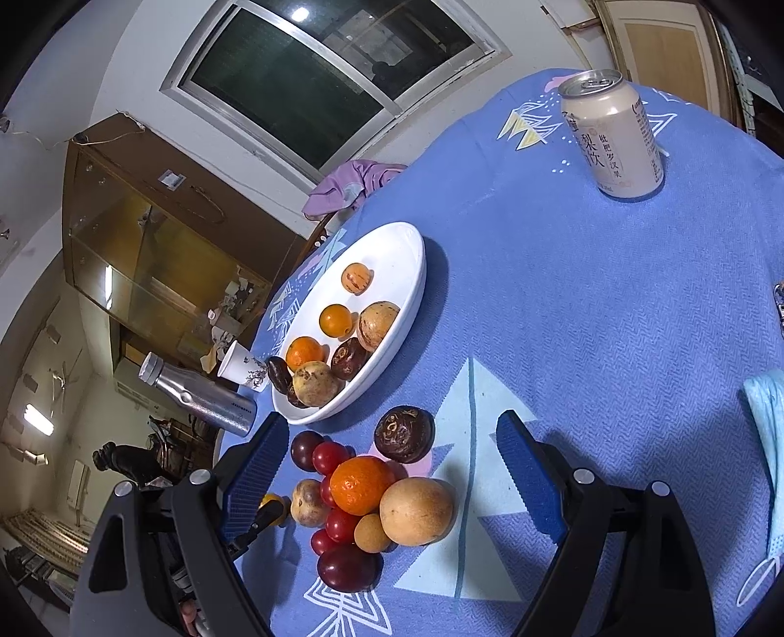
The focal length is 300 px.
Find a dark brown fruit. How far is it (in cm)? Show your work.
Position in the image: (404, 429)
Edges: (394, 460), (415, 407)
Size in pixels = sqrt((415 - 394)^2 + (460 - 407)^2) = 57 px
Real size ≈ 3.9 cm
Depth = focal length * real size / size in pixels = 300 * 3.9 / 57 = 20.5 cm
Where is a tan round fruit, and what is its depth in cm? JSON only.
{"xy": [415, 509], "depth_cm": 14.6}
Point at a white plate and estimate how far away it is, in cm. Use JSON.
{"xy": [393, 251], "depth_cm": 34.7}
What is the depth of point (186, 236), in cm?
108.1
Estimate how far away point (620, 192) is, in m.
0.156
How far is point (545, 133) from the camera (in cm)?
26.0
